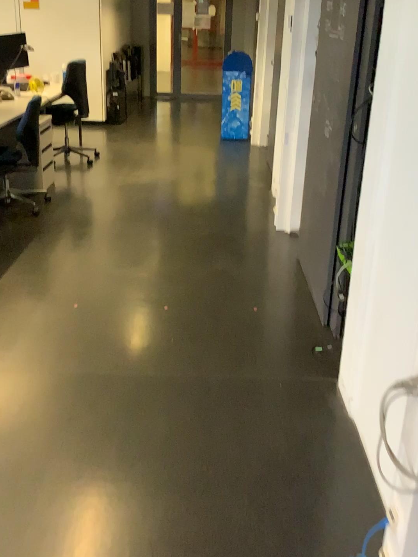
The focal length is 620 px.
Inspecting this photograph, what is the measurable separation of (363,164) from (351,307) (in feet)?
1.97

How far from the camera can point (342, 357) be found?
2695mm

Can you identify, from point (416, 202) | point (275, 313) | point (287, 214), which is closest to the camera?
point (416, 202)

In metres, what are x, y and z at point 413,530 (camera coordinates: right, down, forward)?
(0.51, 0.63, 1.62)

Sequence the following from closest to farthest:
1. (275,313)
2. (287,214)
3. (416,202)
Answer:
(416,202)
(275,313)
(287,214)

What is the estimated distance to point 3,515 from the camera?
2.04 metres

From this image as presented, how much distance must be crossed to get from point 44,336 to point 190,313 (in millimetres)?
792

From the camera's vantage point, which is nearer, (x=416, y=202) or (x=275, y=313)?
(x=416, y=202)

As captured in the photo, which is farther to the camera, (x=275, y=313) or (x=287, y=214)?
(x=287, y=214)

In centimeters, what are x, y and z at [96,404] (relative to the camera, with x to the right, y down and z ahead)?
(-46, 52, 262)

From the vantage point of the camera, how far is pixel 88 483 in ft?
7.20

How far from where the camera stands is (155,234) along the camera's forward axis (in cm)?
457

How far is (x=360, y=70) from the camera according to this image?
2645 mm

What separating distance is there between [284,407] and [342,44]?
5.56 feet

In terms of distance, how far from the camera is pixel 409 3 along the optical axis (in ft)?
6.30

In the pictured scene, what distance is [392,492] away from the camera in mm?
1731

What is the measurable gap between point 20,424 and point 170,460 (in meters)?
0.62

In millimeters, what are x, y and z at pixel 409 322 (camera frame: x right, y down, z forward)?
(613, 133, 1918)

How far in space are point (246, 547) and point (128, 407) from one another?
84cm

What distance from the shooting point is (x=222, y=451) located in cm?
238

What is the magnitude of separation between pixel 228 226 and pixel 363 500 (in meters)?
2.90

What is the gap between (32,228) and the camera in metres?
4.61
